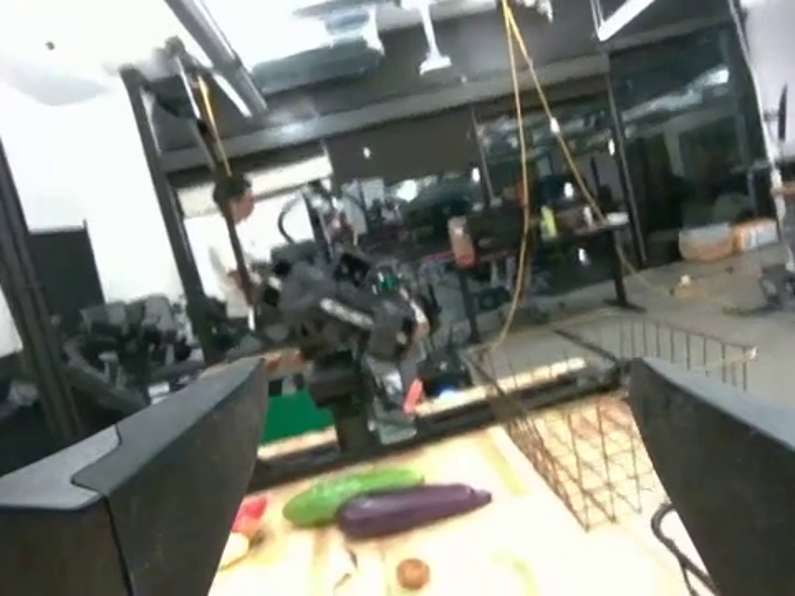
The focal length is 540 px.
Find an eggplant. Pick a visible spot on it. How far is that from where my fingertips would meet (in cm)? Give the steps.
Where the fingertips would meet: pixel (464, 385), depth ≈ 10.9 cm
Eggplant: pixel (390, 512), depth ≈ 54.5 cm
Ahead = object depth - fingertip depth = 54.5 - 10.9 = 43.6 cm
Right of the fingertips ≈ -3.3 cm
Down from the fingertips ≈ 20.3 cm
Total distance = sqrt(ahead^2 + right^2 + down^2) = sqrt(43.6^2 + (-3.3)^2 + 20.3^2) = 48.2 cm
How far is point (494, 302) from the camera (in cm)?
470.8
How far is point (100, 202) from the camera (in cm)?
407.6
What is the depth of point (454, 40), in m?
4.641
